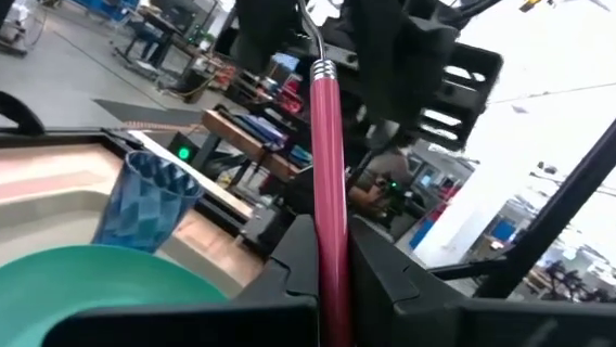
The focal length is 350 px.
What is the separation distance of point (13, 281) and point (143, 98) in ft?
14.399

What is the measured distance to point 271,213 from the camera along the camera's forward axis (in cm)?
72.0

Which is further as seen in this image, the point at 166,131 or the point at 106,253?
the point at 166,131

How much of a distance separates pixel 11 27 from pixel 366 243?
14.396ft

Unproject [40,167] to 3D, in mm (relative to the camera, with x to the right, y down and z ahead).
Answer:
(-354, -8, 460)

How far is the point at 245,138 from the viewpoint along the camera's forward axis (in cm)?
162.0

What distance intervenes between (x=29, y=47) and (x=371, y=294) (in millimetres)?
4545

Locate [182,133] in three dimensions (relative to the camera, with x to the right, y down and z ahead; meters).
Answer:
(-0.812, -0.256, 2.272)

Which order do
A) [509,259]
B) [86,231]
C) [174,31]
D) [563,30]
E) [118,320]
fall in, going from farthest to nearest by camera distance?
[174,31], [563,30], [509,259], [86,231], [118,320]

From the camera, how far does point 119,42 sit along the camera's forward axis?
5476mm

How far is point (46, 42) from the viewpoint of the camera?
3.894 meters

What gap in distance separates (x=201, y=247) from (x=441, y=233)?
4750 millimetres

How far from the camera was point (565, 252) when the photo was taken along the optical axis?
470.8cm

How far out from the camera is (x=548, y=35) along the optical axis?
3.522m

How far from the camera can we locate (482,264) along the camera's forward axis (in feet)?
1.938

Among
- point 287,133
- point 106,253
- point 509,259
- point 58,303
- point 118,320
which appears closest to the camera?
point 118,320

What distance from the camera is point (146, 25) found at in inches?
204.48

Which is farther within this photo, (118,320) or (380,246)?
(380,246)

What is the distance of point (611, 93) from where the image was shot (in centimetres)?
356.3

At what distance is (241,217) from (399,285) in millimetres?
624

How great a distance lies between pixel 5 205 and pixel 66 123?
2.671 metres

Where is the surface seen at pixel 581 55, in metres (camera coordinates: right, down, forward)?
(2.758, -1.184, 3.507)

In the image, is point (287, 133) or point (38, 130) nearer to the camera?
point (38, 130)
